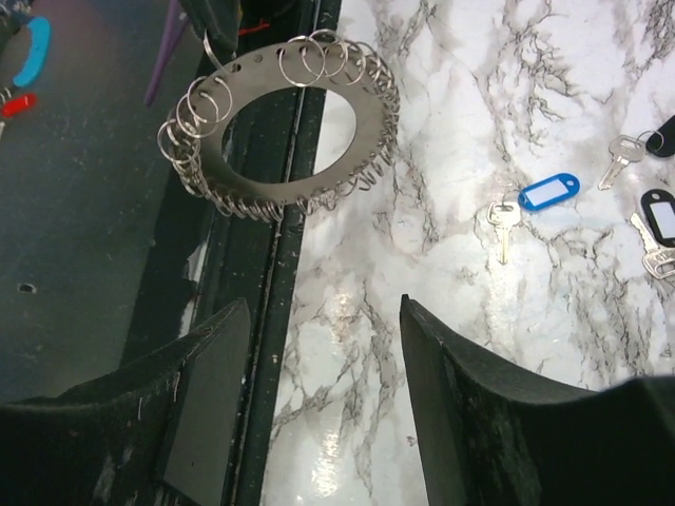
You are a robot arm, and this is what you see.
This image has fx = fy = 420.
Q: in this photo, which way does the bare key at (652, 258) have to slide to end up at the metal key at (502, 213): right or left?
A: left
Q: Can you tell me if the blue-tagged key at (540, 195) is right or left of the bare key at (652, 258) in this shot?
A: left
